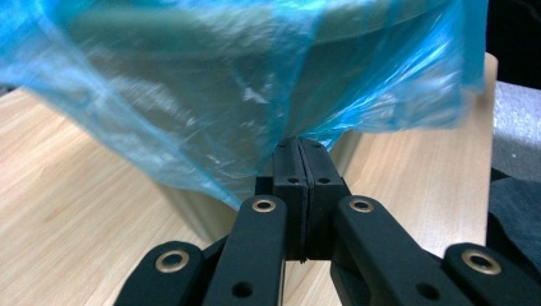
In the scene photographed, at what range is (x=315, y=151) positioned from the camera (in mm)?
106

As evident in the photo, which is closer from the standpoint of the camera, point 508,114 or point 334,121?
point 334,121

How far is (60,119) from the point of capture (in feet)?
1.17

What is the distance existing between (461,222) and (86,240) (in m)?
0.33

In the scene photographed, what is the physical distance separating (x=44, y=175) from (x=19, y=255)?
3.59 inches

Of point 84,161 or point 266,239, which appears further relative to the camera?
point 84,161

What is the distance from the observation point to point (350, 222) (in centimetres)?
6.6

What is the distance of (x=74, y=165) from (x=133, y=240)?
0.13 metres

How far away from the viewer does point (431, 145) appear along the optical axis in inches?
11.93

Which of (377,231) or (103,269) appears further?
(103,269)

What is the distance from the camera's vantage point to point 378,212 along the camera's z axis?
0.231 ft

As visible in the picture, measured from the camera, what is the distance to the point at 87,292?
0.21 m

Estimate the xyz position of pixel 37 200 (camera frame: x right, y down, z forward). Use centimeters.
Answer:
(-23.0, 4.7, 27.2)

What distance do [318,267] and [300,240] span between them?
15.5 cm

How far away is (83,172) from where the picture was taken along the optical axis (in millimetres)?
294

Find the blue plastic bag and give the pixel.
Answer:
[211, 96]

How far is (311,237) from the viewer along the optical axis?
82 mm

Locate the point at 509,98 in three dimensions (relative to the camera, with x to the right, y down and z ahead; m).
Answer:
(1.123, -0.256, 1.290)
